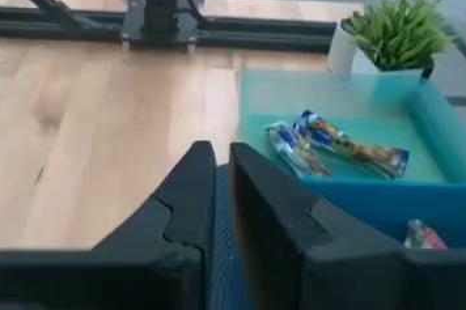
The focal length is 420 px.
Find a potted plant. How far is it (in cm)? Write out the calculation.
Location: (397, 32)
Opposite edges: (390, 2), (404, 70)
Size in the image = √((404 - 390)² + (70 - 2)²) = 69 px
True size ≈ 9.4 cm
Distance from the camera = focal length × true size / size in the image = 420 × 9.4 / 69 = 57.2 cm
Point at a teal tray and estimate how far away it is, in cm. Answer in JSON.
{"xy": [390, 110], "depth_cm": 60.4}
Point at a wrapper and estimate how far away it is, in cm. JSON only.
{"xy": [385, 157], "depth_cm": 50.6}
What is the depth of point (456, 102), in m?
2.22
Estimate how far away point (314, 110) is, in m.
0.60
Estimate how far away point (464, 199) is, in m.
0.42
